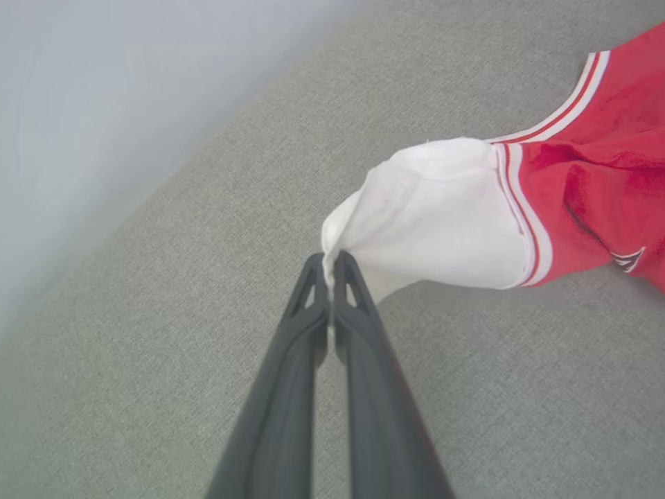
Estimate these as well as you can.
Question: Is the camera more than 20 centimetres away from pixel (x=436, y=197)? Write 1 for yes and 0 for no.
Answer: 0

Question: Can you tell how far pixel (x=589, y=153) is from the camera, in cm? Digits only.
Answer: 19.5

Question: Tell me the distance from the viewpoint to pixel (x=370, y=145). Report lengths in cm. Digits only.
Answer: 28.9

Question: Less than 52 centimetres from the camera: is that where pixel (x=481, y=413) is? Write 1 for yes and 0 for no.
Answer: 1

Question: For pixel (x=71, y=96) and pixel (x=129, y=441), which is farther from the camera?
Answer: pixel (x=71, y=96)

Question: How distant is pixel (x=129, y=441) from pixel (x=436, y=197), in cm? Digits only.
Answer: 28.5

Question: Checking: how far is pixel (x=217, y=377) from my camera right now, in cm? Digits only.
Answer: 25.5

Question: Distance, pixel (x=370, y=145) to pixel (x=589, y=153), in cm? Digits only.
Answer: 15.8

